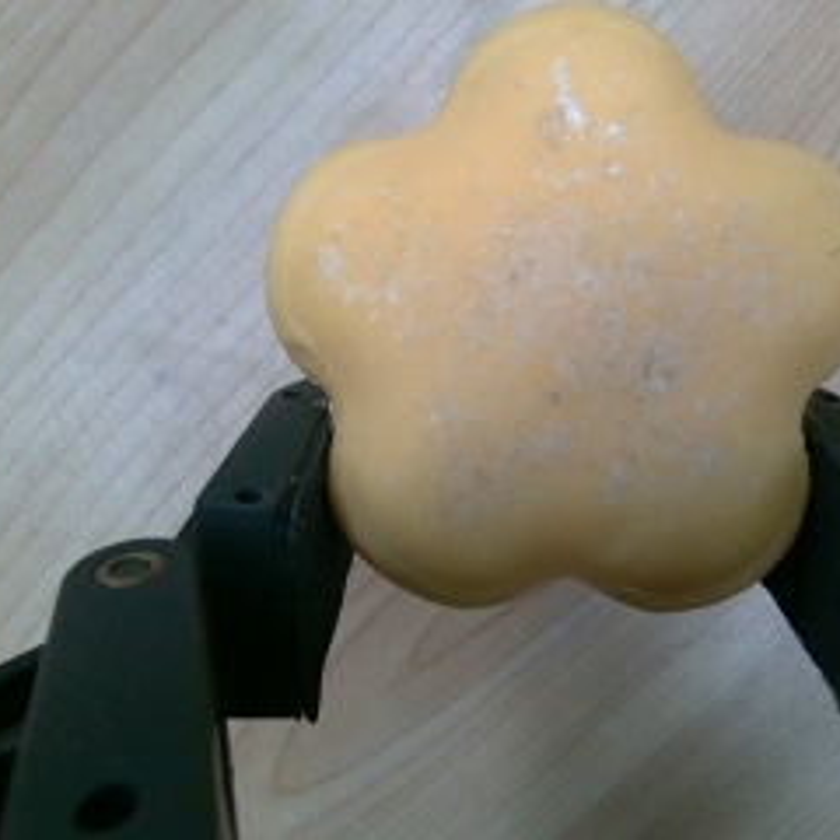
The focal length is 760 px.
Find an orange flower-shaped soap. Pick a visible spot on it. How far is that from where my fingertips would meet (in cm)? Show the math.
Where the fingertips would meet: pixel (540, 433), depth: about 11.2 cm
Orange flower-shaped soap: pixel (572, 271), depth: about 6.8 cm
Forward = object depth - fingertip depth = 6.8 - 11.2 = -4.4 cm
Right of the fingertips: about -0.1 cm
Down from the fingertips: about -1.5 cm
Total distance = sqrt(forward^2 + right^2 + down^2) = sqrt((-4.4)^2 + (-0.1)^2 + (-1.5)^2) = 4.6 cm
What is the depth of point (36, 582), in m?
0.146
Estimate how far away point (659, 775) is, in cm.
15.0
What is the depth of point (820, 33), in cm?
13.3
